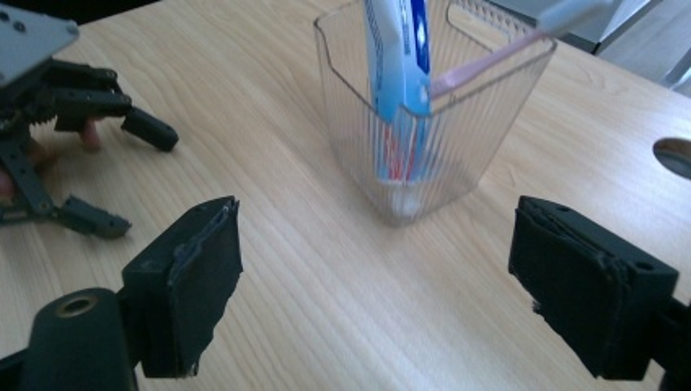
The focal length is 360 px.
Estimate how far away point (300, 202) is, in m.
0.264
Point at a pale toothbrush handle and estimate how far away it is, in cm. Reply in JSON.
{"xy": [468, 70], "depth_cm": 21.7}
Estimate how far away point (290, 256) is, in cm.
23.8
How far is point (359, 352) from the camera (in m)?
0.201
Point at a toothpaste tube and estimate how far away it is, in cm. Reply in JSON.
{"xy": [395, 17], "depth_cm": 20.5}
